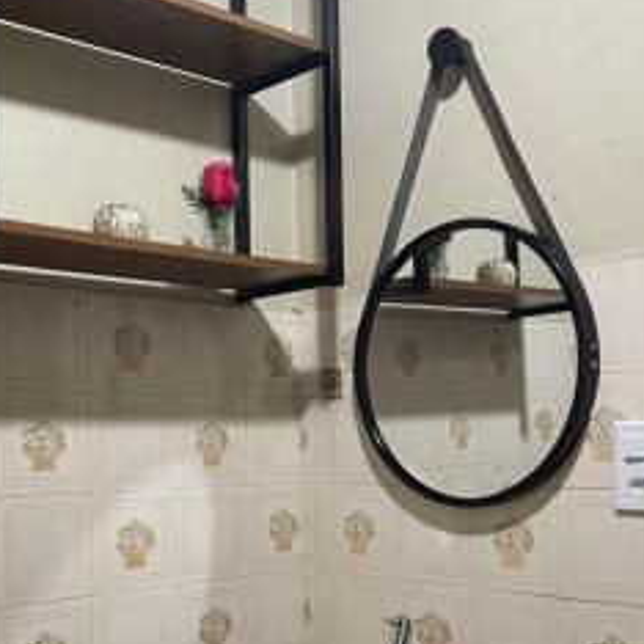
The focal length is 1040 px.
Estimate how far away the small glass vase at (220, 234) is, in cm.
166.7
